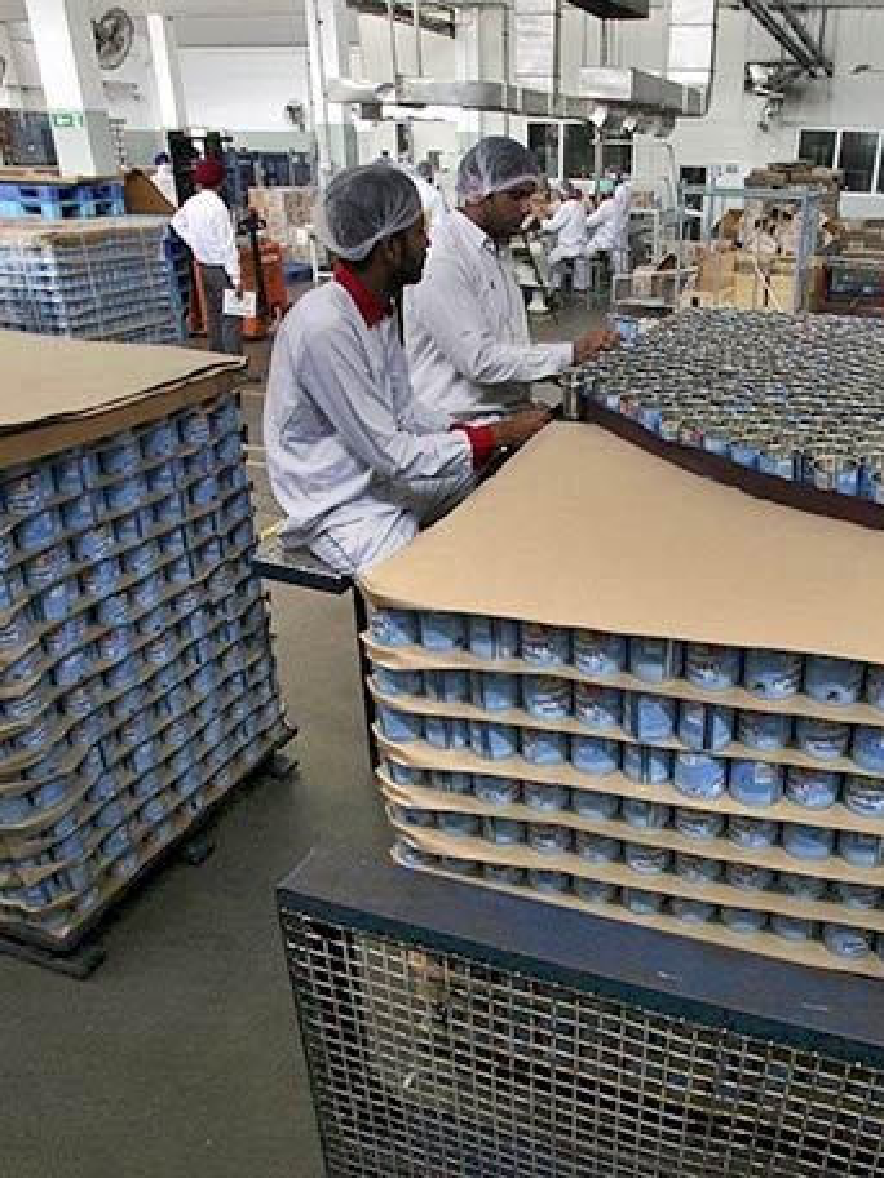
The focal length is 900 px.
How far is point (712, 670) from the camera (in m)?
1.335
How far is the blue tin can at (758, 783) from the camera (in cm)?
139.8
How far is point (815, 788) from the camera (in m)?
1.389
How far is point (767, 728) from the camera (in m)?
1.366
